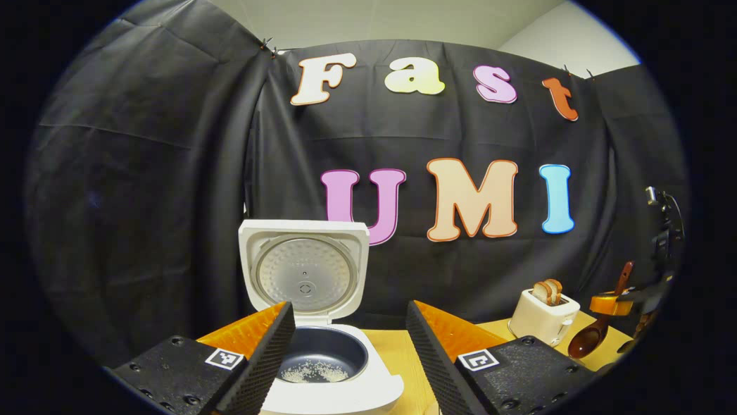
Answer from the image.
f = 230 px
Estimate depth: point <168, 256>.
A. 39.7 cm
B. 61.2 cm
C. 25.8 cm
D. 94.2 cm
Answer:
A.
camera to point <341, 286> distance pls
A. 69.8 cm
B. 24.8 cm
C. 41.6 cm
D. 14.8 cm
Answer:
C.
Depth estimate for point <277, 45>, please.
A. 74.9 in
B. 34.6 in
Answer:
B.
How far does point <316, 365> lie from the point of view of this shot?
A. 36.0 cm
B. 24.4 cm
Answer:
A.
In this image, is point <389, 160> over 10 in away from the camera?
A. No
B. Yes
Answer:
B.
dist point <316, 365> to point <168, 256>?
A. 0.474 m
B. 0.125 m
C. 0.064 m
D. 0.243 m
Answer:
A.
